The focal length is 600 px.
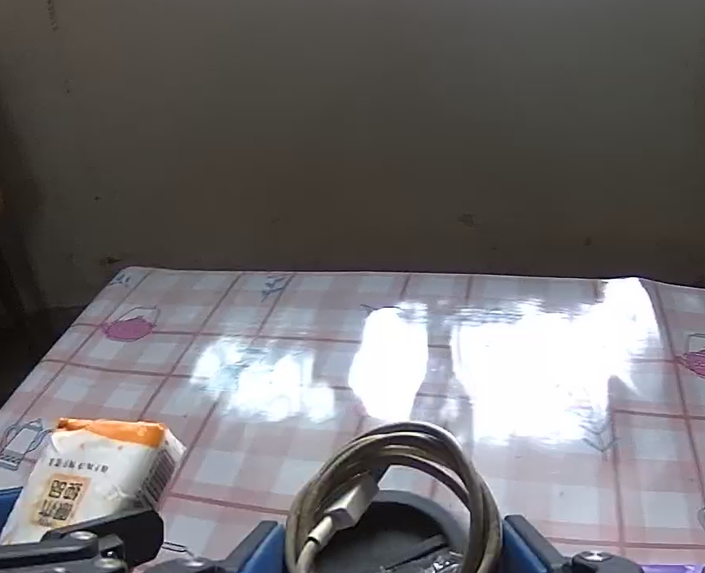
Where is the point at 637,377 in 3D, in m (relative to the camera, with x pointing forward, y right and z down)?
(0.451, 0.236, 0.069)

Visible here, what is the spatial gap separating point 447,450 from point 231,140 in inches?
43.02

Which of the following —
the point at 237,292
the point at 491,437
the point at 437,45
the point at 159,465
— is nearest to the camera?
the point at 159,465

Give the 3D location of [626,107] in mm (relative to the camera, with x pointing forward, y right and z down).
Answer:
(1004, 500, -353)

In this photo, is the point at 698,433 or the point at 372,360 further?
the point at 372,360

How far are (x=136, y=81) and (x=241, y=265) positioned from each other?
1.504 feet

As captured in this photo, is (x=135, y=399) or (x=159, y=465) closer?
(x=159, y=465)

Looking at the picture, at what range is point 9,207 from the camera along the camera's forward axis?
126.0 centimetres

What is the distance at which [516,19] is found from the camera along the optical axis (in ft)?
3.153

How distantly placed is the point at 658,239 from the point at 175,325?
0.977 m

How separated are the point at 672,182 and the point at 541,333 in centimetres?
75.9

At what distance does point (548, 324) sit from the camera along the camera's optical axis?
1.721ft

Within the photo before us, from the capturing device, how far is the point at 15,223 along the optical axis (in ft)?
4.204

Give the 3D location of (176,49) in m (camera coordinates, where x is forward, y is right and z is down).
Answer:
(1.056, -0.338, -0.467)

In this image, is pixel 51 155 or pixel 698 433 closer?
pixel 698 433

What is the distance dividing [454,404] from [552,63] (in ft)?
2.587

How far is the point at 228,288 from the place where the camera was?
65.2 centimetres

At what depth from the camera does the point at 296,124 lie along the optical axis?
1113mm

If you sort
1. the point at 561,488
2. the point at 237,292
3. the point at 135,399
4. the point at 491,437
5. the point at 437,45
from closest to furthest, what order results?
1. the point at 561,488
2. the point at 491,437
3. the point at 135,399
4. the point at 237,292
5. the point at 437,45

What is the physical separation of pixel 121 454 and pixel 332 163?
3.303ft

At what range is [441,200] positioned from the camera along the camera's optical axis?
1156 millimetres

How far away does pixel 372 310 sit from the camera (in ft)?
1.893

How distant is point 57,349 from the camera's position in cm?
58.9
